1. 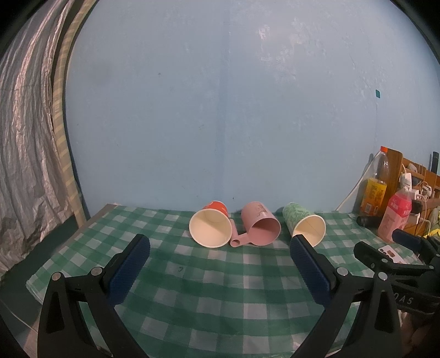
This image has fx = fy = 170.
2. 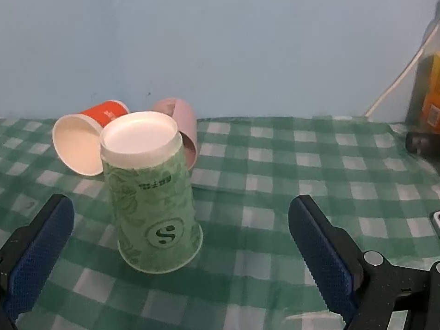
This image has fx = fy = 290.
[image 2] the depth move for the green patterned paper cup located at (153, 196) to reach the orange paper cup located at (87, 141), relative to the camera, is farther
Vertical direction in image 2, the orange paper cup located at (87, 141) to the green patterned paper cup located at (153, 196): down.
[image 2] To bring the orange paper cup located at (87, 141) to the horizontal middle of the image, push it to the right.
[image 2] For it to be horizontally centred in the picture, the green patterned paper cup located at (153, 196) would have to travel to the right.
